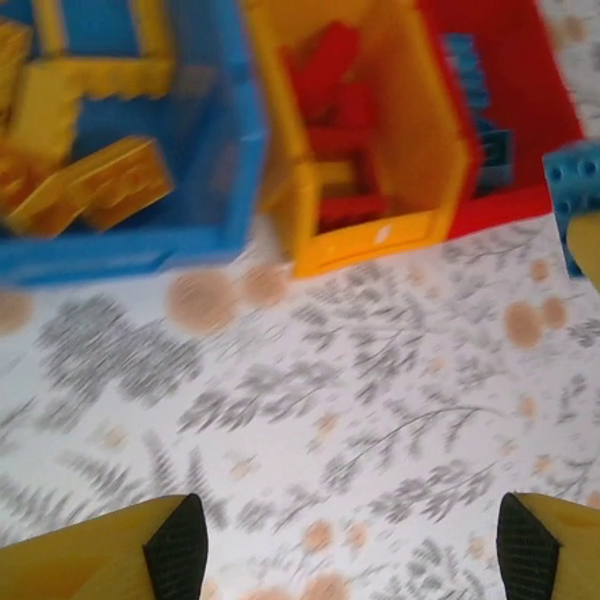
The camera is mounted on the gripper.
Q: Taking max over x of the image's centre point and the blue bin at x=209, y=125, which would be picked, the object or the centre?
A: the centre
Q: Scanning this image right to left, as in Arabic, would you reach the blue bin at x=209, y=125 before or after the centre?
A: after
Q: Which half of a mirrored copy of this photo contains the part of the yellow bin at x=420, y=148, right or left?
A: left
